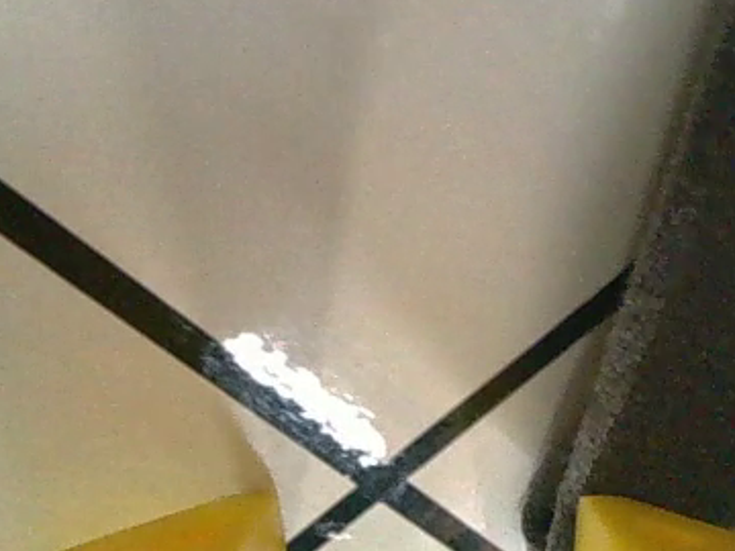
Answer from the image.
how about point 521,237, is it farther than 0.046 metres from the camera yep
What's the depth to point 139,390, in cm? 7.9 centimetres
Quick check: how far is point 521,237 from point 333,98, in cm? 2.4 centimetres
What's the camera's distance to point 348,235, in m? 0.076 metres
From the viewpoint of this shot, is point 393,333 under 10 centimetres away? yep
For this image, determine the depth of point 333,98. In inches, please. 2.7 inches
